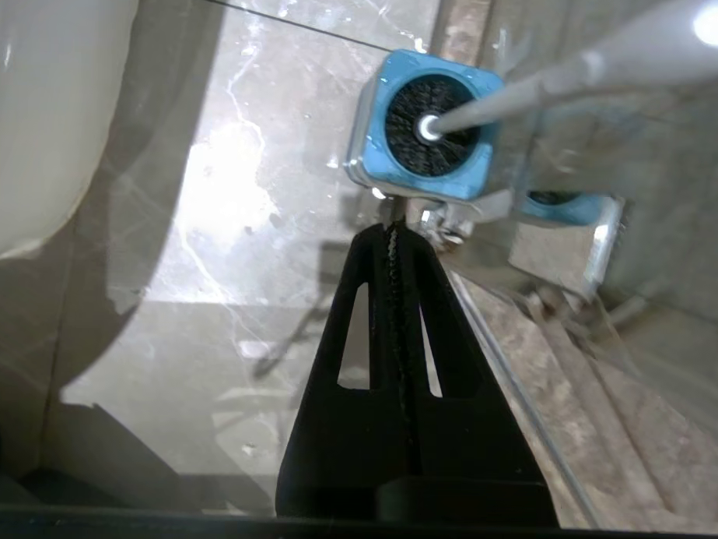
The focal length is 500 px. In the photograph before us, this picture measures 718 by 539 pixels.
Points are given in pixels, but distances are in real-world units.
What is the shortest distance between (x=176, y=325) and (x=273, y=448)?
0.181m

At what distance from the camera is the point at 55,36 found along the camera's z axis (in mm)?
371

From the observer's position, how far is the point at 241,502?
1.912 ft

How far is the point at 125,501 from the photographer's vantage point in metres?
0.558

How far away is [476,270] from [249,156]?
0.854 feet

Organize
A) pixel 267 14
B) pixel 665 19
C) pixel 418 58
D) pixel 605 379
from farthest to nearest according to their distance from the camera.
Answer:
1. pixel 605 379
2. pixel 267 14
3. pixel 418 58
4. pixel 665 19

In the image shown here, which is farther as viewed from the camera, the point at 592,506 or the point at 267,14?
the point at 592,506

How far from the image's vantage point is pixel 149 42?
0.487 meters

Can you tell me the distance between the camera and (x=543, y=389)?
614mm

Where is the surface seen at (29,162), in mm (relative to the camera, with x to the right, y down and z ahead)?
(-261, -85, 385)

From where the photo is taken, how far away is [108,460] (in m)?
0.550

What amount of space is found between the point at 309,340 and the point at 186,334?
0.447 ft

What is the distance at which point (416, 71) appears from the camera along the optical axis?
0.371 m

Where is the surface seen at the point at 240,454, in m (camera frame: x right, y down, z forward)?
(-0.137, 0.212, 0.574)

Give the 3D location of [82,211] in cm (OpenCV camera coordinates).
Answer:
(-28.4, -6.0, 50.3)

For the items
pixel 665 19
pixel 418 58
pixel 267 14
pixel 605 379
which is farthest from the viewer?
pixel 605 379

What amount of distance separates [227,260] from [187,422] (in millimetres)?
190

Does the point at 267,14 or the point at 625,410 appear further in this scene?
the point at 625,410

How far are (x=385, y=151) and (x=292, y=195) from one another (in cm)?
18.3

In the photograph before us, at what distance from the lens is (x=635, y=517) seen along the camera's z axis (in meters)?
0.661

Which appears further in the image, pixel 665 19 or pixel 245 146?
pixel 245 146

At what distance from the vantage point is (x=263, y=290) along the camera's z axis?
0.551 meters

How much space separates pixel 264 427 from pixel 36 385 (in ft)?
0.820
